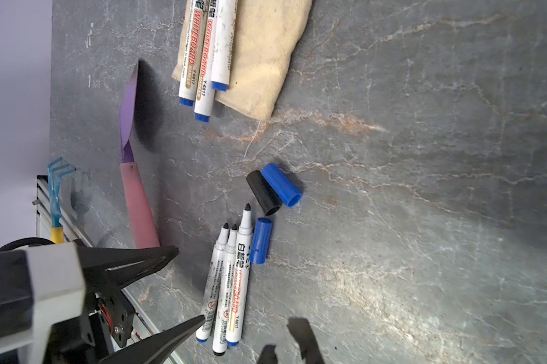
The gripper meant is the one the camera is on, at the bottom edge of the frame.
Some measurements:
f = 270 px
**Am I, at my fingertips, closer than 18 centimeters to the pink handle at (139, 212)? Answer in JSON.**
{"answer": false}

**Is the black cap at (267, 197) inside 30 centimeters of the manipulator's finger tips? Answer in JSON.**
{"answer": true}

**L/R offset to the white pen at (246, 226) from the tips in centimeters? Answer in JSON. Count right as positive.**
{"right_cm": -3.4}

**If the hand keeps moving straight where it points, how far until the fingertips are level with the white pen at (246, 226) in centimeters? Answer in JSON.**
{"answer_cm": 13.2}

